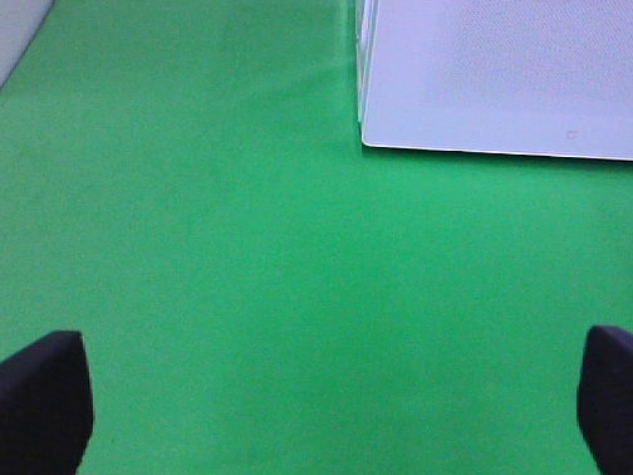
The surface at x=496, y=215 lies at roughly 48.9 cm from the camera.
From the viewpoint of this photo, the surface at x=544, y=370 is 40.1 cm away.
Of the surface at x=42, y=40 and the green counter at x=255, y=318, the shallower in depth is the green counter at x=255, y=318.
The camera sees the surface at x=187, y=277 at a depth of 44.6 cm.
